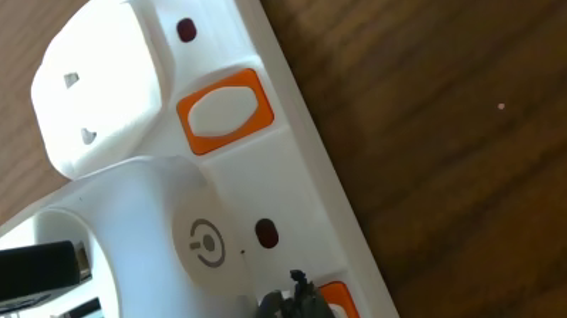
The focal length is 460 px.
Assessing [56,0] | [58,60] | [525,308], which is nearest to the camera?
[525,308]

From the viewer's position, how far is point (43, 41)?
0.183 meters

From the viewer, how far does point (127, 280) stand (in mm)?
78

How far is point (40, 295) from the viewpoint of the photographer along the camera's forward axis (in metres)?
0.076

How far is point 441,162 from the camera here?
4.39 inches

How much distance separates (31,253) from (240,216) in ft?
0.146

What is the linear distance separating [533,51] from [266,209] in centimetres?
6.9

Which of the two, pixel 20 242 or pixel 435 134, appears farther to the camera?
pixel 435 134

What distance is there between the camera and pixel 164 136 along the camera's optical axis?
114 mm

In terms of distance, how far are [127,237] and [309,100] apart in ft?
0.217

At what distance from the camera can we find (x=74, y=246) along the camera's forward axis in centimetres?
8.2

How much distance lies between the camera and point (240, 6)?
0.382 feet

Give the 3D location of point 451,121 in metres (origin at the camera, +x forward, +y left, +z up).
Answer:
(0.111, -0.040, 0.009)

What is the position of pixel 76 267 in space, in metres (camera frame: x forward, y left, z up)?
(0.079, 0.036, -0.019)

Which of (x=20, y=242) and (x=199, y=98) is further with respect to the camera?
(x=199, y=98)

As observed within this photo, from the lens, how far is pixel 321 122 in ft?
0.413

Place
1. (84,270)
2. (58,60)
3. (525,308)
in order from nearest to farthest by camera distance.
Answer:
(84,270) < (525,308) < (58,60)

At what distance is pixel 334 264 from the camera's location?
0.103 metres

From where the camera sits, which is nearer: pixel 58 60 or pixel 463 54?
pixel 463 54

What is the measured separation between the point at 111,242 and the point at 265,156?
41mm

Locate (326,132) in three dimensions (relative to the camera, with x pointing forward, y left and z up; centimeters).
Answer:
(12.5, -1.1, 0.7)

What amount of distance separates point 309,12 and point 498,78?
0.053 meters

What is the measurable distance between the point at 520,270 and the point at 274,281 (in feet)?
0.180
